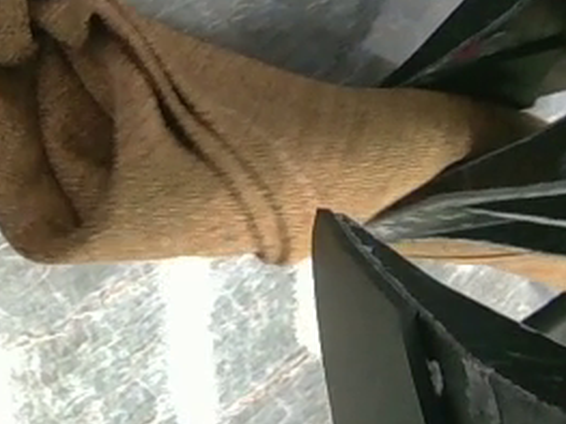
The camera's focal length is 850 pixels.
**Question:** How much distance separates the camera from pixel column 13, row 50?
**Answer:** 165 mm

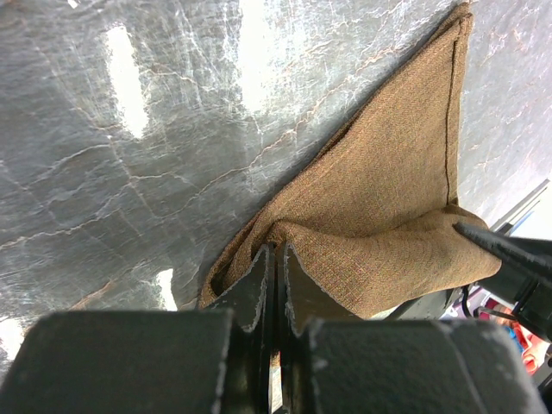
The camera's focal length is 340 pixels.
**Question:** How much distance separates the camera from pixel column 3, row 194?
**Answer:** 80 mm

